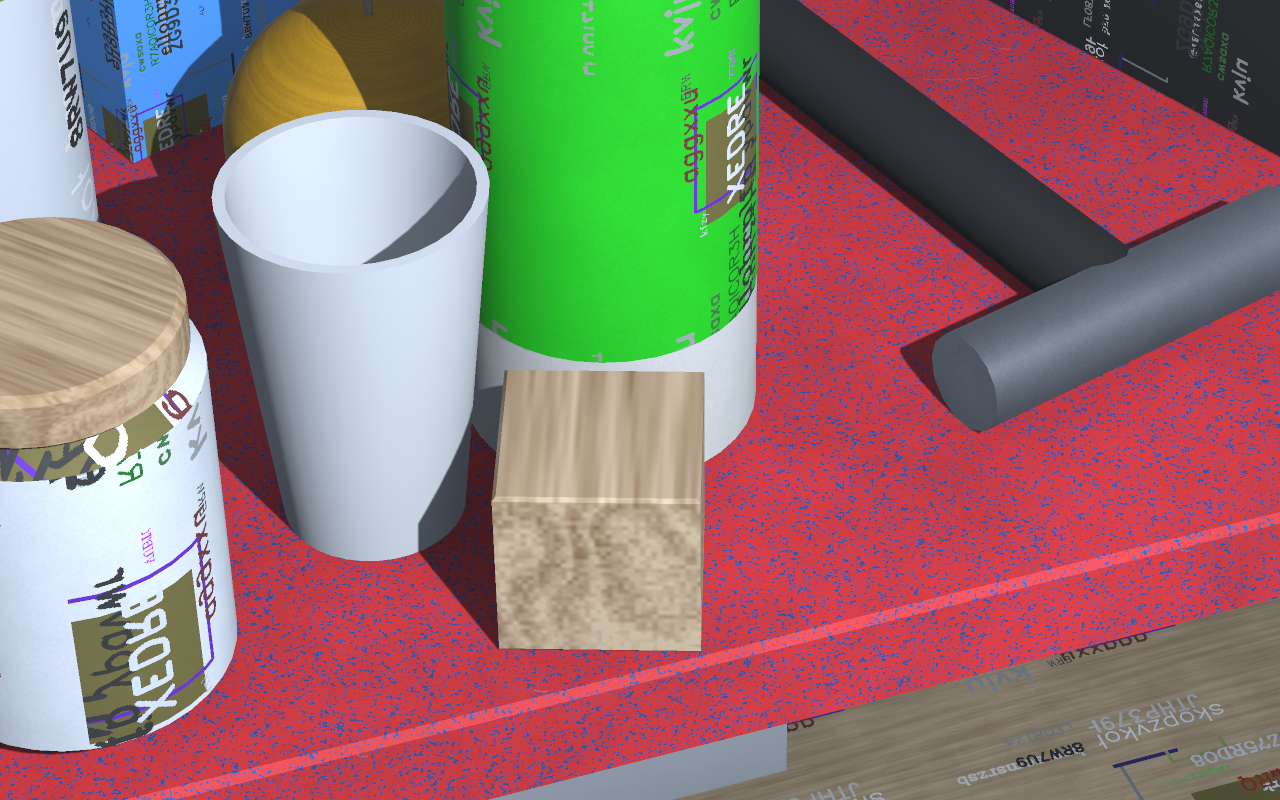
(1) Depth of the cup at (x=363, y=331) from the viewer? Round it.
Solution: around 33 in
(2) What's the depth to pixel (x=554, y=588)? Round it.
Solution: around 34 in
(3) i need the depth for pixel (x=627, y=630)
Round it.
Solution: around 34 in
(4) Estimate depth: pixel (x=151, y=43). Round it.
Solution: around 40 in
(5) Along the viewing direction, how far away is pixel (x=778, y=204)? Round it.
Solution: around 40 in
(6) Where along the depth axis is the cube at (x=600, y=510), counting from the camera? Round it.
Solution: around 33 in
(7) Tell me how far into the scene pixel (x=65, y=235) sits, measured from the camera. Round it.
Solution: around 32 in
